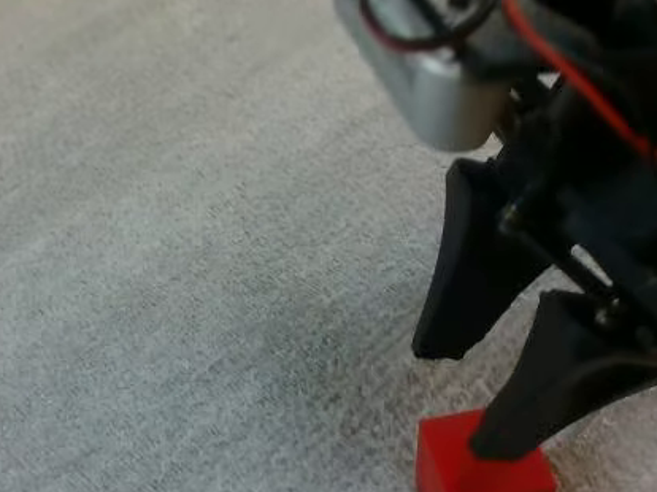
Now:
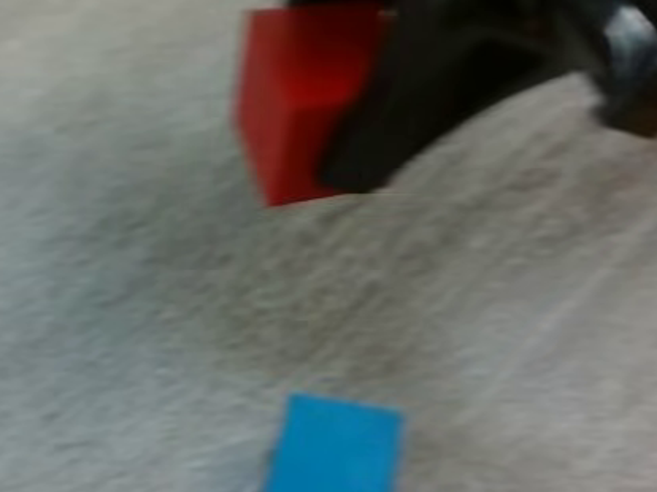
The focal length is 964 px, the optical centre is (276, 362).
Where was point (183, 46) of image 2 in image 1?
[289, 196]
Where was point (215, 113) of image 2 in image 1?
[322, 258]
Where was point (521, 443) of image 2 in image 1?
out of view
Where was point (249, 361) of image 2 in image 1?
out of view
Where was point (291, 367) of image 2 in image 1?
out of view
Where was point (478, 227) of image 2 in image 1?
hidden
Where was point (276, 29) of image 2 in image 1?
moved
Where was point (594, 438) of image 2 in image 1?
out of view
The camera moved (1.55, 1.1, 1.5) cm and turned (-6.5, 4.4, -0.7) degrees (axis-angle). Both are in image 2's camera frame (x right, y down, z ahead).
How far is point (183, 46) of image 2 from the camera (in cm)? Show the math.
Match in image 1: (289, 196)
Lens distortion: small
With the camera's turn undone = (289, 196) rotated by (6.5, -4.4, 0.7) degrees = (217, 80)
Disparity in x = 217 − 183 = 34 px
Pixels from centre = 217 − 276 = -59 px
Depth = (focal length × move right − pixels from centre × move ahead) ÷ disparity = (964 × 1.55 − (-59) × 1.5) ÷ 34 = (1494.2 − (-88.5)) ÷ 34 = 1582.7 ÷ 34 = 46.6 cm
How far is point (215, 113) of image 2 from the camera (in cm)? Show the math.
Match in image 1: (322, 258)
Lens distortion: small
With the camera's turn undone = (322, 258) rotated by (6.5, -4.4, 0.7) degrees = (250, 146)
Disparity in x = 250 − 215 = 35 px
Pixels from centre = 250 − 276 = -26 px
Depth = (focal length × move right − pixels from centre × move ahead) ÷ disparity = (964 × 1.55 − (-26) × 1.5) ÷ 35 = (1494.2 − (-39)) ÷ 35 = 1533.2 ÷ 35 = 43.8 cm
